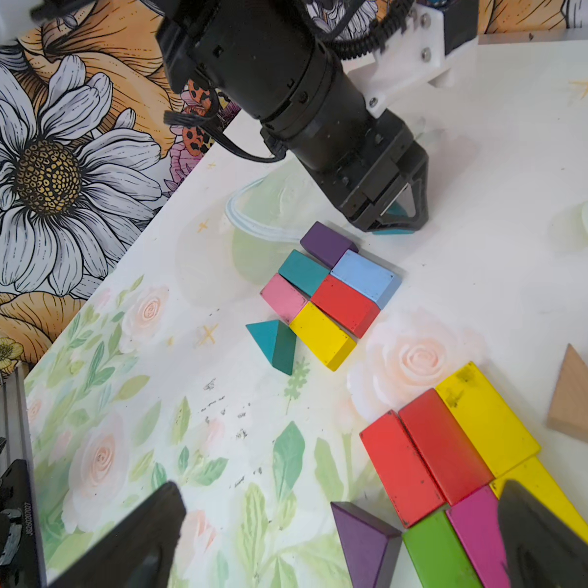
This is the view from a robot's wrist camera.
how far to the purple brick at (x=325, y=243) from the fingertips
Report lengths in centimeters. 25
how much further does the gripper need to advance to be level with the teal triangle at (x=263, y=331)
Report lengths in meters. 0.19
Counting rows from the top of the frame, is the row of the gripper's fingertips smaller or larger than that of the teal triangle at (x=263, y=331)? larger
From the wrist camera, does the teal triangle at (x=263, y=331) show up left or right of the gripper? left
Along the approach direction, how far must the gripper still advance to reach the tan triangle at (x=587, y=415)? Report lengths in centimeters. 6
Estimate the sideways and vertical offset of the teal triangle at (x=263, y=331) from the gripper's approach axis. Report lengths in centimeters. left: 7, then down: 6
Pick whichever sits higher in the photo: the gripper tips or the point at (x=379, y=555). the gripper tips
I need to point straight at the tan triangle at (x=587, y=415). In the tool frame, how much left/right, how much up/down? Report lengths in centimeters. right: 12, then down: 3
